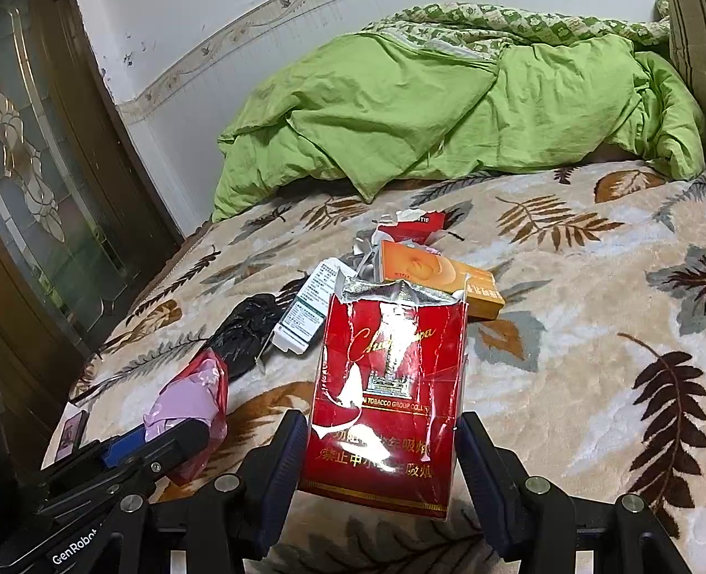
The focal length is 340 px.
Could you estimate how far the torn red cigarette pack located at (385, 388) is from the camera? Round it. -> 11 centimeters
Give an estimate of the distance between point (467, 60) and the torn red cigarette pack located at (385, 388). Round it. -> 61 centimeters
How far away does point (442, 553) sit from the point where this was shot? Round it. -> 13 centimeters
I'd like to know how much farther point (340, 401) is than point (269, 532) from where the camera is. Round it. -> 5 centimeters
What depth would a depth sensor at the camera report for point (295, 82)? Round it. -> 58 centimeters
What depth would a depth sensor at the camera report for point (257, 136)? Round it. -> 66 centimeters
